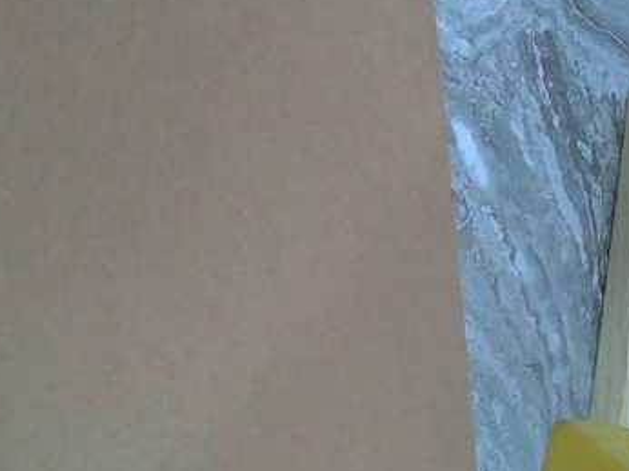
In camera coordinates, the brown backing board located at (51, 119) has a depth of seventeen centimetres.
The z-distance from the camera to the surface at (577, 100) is thirty-six centimetres.
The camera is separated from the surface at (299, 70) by twenty-three centimetres.
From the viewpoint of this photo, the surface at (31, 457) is seventeen centimetres away.
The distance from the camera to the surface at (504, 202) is thirty-one centimetres.
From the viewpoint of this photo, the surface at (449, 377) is twenty-eight centimetres away.
